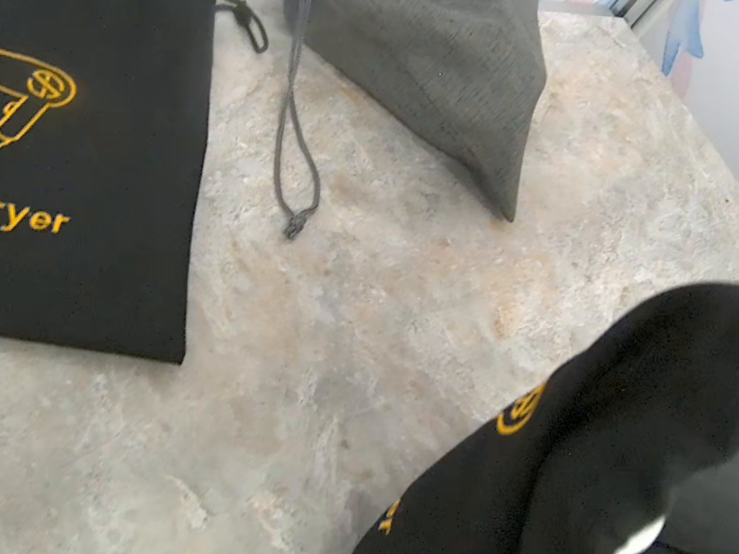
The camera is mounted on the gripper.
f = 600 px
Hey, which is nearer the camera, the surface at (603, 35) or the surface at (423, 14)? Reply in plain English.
That would be the surface at (423, 14).
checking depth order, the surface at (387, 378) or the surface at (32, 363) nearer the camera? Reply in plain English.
The surface at (32, 363), it seems.
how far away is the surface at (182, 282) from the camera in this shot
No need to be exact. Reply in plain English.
I'd say 29cm.
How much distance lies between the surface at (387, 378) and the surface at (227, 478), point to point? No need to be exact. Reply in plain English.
About 10cm apart.
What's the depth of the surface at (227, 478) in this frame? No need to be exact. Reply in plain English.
It's 26cm away.
